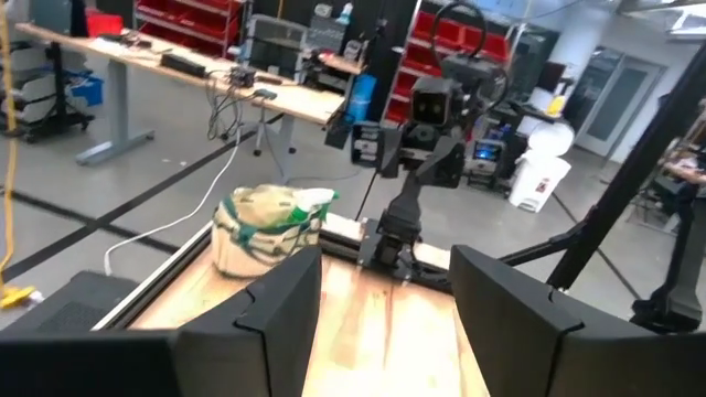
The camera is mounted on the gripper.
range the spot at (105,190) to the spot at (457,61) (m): 2.40
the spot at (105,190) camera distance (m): 2.18
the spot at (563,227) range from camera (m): 3.67
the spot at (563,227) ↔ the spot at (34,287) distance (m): 4.11
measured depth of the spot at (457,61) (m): 0.46
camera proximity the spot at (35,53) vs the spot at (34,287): spot at (34,287)
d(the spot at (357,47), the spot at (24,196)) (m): 3.40
